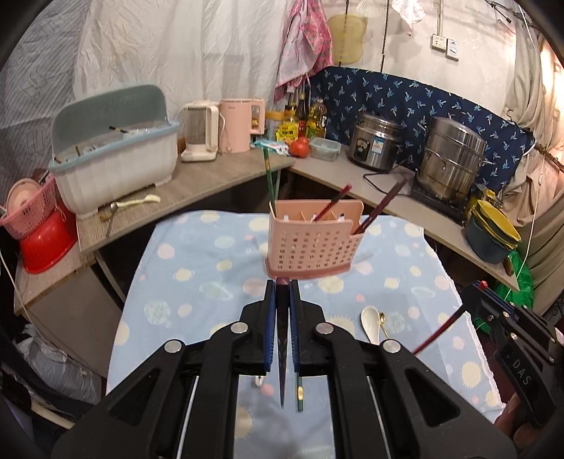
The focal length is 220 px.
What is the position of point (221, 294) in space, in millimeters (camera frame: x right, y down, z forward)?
(-114, 123, 388)

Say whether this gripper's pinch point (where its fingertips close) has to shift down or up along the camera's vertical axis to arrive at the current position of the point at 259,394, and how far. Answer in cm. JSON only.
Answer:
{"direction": "down", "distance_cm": 20.8}

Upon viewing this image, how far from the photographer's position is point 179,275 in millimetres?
407

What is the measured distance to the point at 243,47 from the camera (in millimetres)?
780

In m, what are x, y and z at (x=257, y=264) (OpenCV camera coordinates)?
(-0.054, 0.075, 0.457)

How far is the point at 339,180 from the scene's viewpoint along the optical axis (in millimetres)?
816

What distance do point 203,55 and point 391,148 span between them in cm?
95.3

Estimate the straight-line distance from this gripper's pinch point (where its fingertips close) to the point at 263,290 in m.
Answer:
0.29

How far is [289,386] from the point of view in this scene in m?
0.27

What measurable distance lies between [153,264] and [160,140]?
13.09 inches

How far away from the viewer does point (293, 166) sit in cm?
87.7

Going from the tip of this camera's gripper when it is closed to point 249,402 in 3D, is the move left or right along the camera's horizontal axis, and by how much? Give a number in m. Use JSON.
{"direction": "left", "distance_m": 0.047}

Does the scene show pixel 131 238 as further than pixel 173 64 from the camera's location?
No

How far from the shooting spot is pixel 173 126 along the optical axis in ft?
1.66

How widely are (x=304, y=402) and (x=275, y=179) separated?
0.82m

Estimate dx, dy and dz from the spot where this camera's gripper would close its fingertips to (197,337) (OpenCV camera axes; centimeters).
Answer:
(-14.2, 14.6, 18.1)

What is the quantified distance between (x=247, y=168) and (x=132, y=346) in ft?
2.11

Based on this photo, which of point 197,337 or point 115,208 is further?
point 115,208

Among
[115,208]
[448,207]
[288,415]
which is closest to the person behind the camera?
[288,415]

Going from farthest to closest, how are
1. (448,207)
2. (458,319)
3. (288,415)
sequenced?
(448,207) → (458,319) → (288,415)

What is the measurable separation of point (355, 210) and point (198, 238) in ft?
1.18

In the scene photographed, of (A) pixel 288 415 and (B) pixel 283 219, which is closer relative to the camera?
(A) pixel 288 415

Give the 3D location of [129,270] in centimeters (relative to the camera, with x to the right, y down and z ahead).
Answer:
(-47.4, 12.9, 54.4)

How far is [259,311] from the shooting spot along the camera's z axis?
0.292ft

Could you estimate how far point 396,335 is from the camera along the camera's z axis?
0.34 m

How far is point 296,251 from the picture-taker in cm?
39.4

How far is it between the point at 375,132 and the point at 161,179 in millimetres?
885
